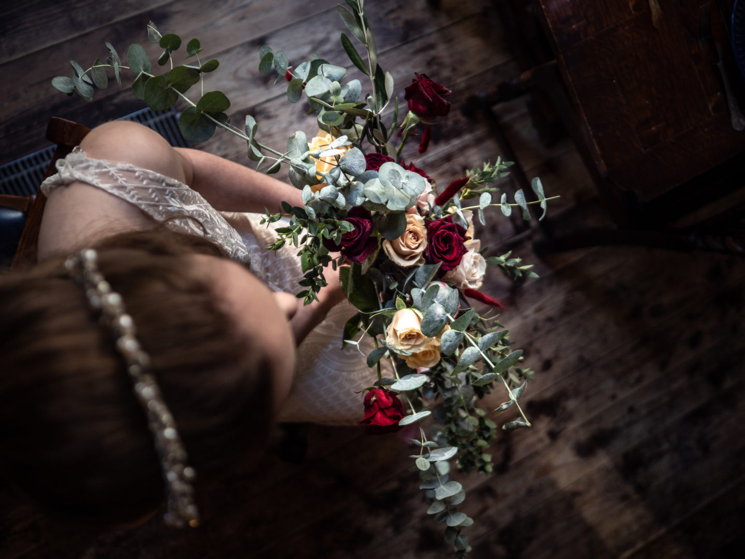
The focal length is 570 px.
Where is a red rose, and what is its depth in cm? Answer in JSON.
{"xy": [355, 236], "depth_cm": 69.2}
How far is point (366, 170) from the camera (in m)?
0.68
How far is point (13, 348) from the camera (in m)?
0.56
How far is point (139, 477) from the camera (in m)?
0.59
